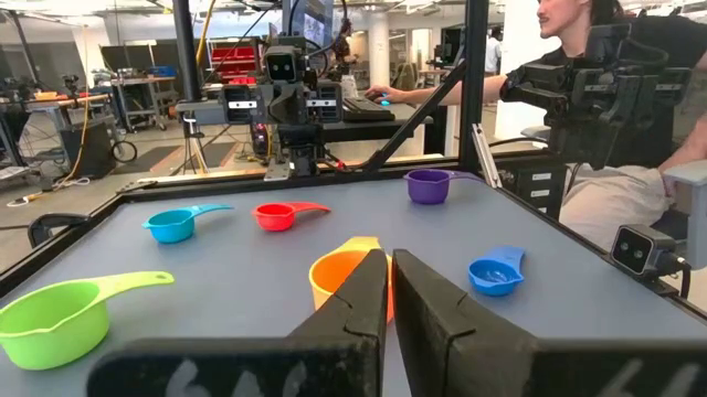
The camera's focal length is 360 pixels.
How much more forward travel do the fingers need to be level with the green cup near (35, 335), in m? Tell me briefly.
Looks like 0.136 meters.

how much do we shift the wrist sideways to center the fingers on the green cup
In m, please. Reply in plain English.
0.272 meters to the left to line up with the green cup.

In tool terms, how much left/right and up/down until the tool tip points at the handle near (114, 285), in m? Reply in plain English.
0.250 meters to the left and 0.141 meters down, then it's aligned.

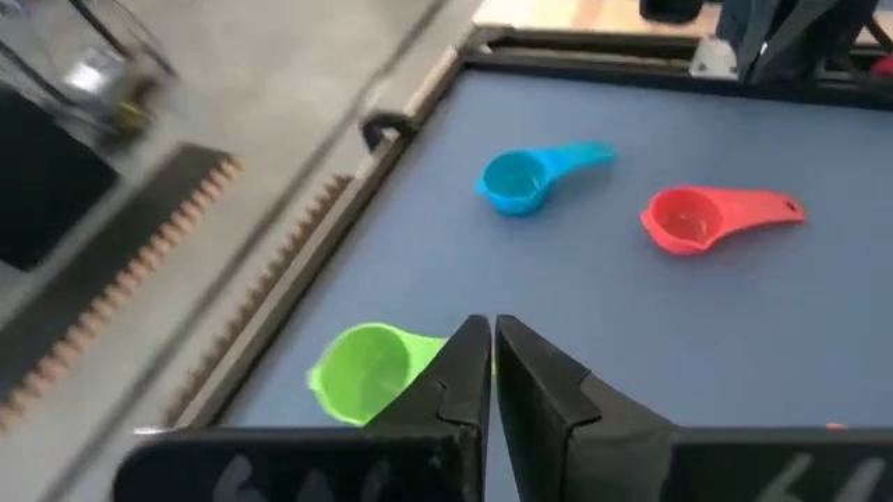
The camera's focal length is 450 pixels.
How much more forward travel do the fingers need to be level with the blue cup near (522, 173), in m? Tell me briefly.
Looks like 0.344 meters.

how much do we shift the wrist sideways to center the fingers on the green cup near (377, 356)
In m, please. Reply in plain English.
0.071 meters to the left to line up with the green cup near (377, 356).

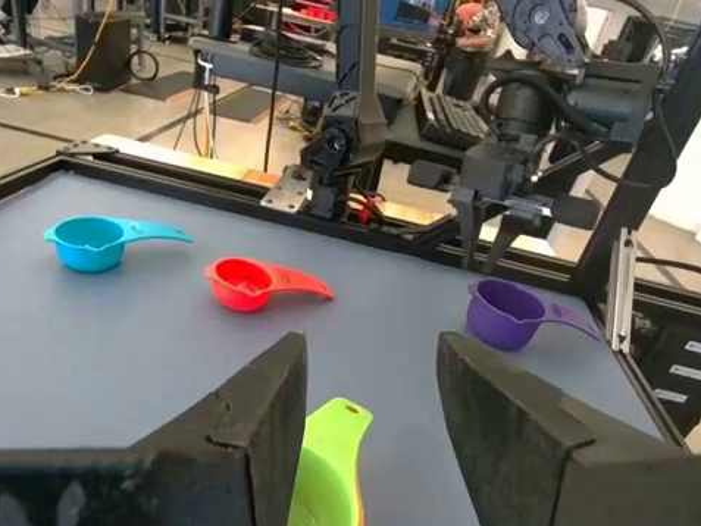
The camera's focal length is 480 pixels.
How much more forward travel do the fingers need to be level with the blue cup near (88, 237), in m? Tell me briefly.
Looks like 0.355 meters.

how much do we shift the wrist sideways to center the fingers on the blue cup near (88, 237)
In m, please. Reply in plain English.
0.251 meters to the left to line up with the blue cup near (88, 237).

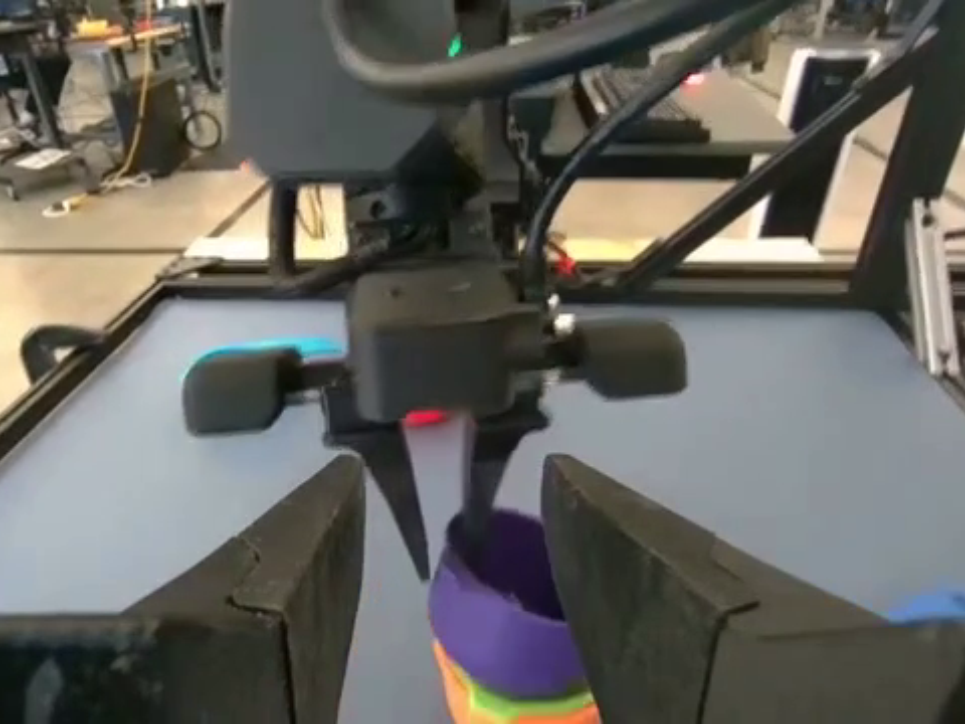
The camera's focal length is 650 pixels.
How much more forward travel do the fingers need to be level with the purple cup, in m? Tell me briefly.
Looks like 0.097 meters.

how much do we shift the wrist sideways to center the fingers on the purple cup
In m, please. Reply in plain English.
0.028 meters to the right to line up with the purple cup.

